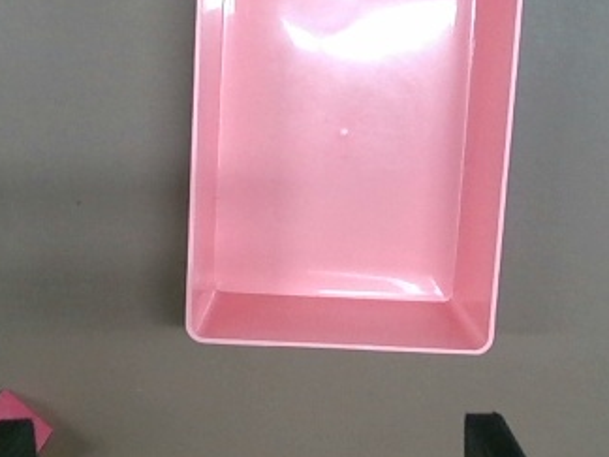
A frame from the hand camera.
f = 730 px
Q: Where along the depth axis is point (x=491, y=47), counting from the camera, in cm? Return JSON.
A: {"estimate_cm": 58}
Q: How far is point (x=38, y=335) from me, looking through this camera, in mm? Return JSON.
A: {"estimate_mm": 681}
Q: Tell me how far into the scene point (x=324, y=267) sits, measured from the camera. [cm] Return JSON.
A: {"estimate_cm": 67}
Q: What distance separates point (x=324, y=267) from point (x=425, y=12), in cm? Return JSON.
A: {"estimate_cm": 24}
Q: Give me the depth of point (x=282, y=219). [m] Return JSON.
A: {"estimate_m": 0.66}
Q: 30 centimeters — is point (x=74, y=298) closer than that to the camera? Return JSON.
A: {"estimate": false}
